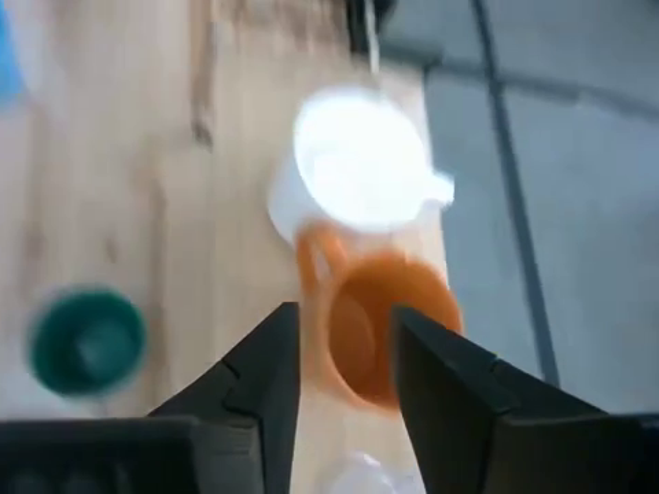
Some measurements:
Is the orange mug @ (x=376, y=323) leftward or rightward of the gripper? The orange mug @ (x=376, y=323)? right.
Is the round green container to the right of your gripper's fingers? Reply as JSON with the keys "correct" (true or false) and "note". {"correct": false, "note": "The round green container is on the left side of the view, not to the right of the fingers."}
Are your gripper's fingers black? Yes, they're black.
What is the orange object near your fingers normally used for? It is a mug, normally used for drinking hot drinks such as coffee or tea.
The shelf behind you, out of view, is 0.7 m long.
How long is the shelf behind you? 0.7 m
